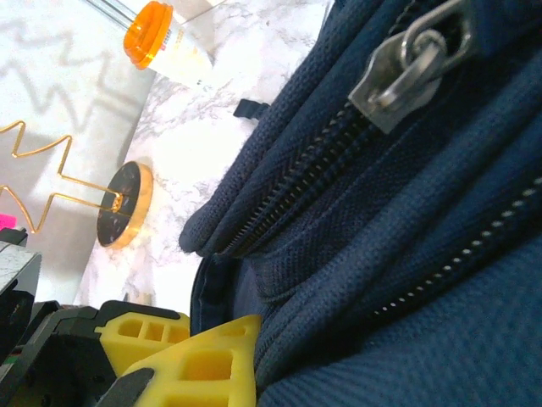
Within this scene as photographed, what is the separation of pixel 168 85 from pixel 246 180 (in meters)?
0.63

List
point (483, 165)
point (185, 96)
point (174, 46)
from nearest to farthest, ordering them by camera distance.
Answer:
1. point (483, 165)
2. point (174, 46)
3. point (185, 96)

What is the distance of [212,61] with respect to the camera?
1.736 feet

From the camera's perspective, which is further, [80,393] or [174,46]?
[174,46]

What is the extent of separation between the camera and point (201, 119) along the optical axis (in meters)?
0.50

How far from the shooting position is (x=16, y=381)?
0.432 ft

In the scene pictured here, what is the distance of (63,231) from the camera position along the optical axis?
667 mm

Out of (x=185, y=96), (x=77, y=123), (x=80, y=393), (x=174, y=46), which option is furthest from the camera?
(x=77, y=123)

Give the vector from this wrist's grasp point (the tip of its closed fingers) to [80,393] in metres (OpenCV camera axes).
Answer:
(-0.094, 0.056, 0.069)

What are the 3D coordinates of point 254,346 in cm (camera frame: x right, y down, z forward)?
(-0.4, 3.1, 7.3)

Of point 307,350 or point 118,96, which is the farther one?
point 118,96

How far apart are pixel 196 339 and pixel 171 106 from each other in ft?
1.89

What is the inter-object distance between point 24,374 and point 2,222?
465 mm

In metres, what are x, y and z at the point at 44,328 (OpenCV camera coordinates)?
(-0.107, 0.058, 0.155)

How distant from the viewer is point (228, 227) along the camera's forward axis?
0.233ft

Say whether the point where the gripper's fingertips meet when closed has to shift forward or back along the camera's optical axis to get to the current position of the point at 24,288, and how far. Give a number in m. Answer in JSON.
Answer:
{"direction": "forward", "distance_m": 0.027}

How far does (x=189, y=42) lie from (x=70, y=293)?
554 millimetres

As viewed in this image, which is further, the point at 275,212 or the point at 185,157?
the point at 185,157

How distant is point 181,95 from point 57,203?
33.7 centimetres

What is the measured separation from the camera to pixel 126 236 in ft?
1.72

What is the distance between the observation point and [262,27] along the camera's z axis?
18.13 inches

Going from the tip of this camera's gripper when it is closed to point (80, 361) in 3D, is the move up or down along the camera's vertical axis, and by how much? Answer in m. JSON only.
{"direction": "down", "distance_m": 0.037}

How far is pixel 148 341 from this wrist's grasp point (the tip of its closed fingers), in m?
0.09

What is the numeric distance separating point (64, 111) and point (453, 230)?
76.0cm

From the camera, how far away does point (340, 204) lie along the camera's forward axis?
6.4 cm

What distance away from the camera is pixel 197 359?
0.07m

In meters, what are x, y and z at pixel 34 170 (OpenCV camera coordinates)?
(-0.445, -0.067, 0.622)
